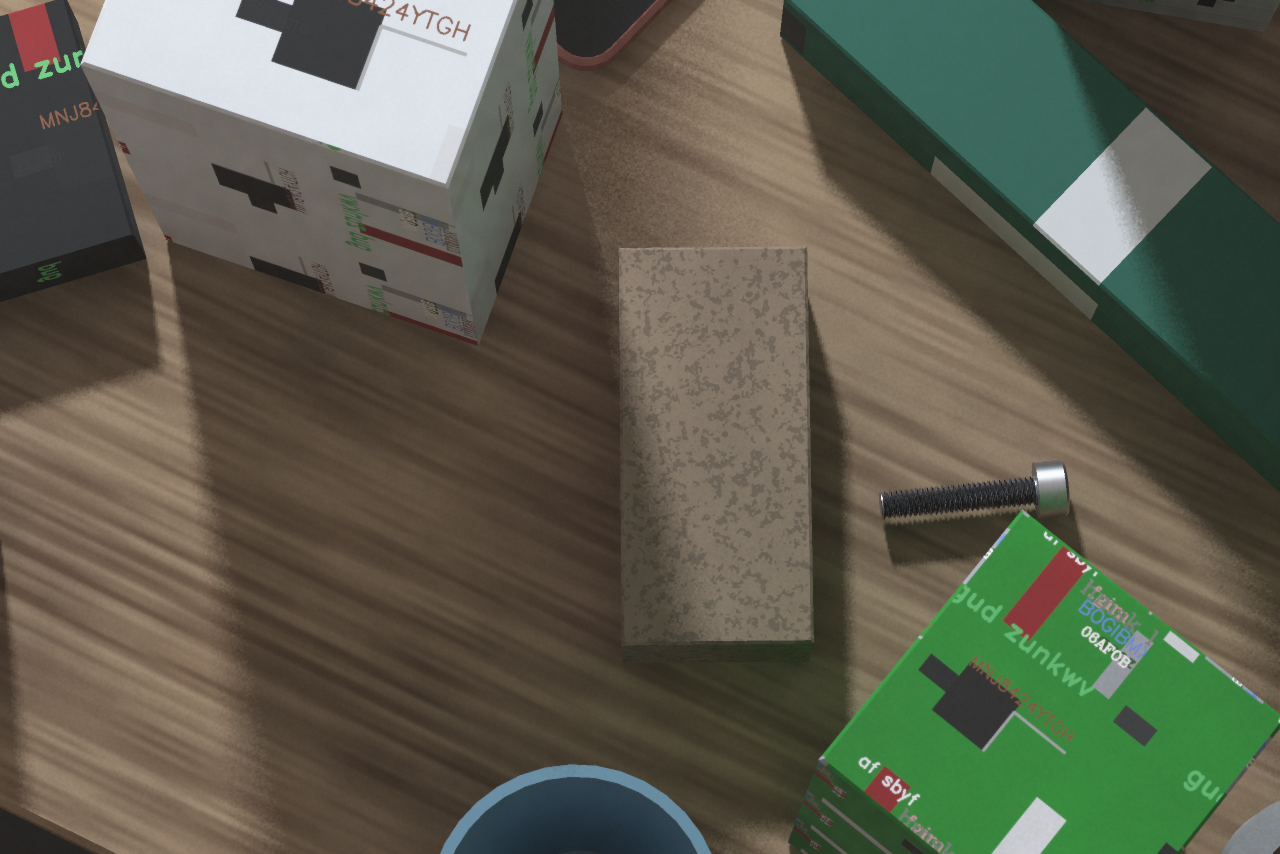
Where along the depth axis is pixel (589, 41), counting from the camera?
Answer:
around 108.7 cm
Pixel (1070, 146) is how far from the box at (715, 455)?
Answer:
around 12.4 cm
What is the depth value of the bolt at (987, 495)?
Answer:
around 106.1 cm
The box at (715, 455) is how far from the camera?
Answer:
around 103.8 cm
Distance of pixel (918, 625) from the lens?
Answer:
around 106.5 cm
What's the camera depth reading for pixel (1070, 146)?
Answer:
around 105.3 cm
